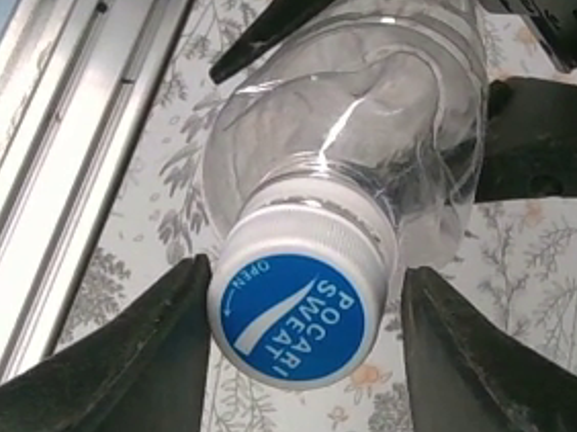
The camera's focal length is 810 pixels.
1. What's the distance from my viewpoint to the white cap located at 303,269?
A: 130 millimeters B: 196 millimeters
A
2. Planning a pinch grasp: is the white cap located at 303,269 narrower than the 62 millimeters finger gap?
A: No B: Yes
B
